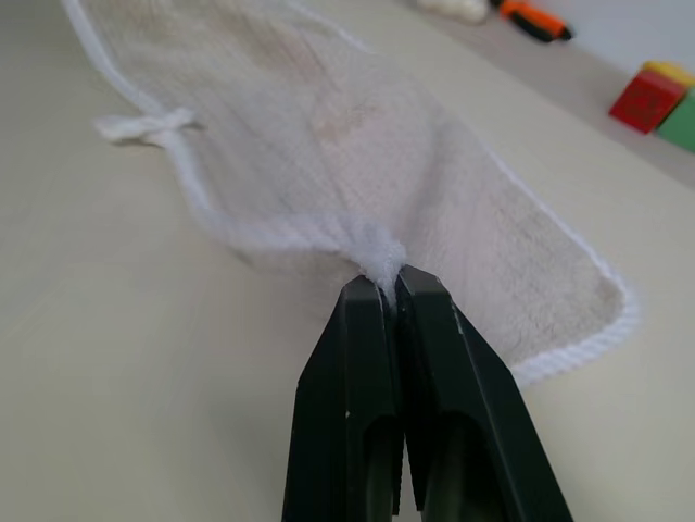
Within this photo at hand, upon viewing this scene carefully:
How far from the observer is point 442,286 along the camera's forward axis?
78 millimetres

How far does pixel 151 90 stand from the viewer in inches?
8.58

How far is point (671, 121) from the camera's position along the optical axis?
1.228ft

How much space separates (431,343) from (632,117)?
430 millimetres

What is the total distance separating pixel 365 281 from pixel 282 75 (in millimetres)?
180

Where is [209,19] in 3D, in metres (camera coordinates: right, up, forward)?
(-0.076, 0.139, 0.245)

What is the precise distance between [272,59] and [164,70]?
5.8 centimetres

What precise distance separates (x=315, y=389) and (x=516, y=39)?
0.577 m

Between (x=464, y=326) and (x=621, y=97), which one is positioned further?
(x=621, y=97)

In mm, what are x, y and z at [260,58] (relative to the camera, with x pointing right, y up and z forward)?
(-45, 112, 237)

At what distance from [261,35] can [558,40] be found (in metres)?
0.458

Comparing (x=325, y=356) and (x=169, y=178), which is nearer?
(x=325, y=356)

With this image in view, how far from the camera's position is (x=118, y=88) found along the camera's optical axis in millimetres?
223

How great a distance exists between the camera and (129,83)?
0.221m

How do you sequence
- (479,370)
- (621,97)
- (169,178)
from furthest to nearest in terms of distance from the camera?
(621,97), (169,178), (479,370)

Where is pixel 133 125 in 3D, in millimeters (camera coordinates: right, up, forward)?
(-102, 66, 209)

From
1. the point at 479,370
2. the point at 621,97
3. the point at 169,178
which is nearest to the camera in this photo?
the point at 479,370

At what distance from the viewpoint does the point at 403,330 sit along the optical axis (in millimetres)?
74

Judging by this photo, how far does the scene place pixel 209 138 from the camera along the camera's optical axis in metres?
0.199

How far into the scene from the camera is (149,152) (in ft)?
0.682

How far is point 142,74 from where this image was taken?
22.4 cm

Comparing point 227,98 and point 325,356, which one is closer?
point 325,356

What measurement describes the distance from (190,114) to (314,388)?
0.182 metres
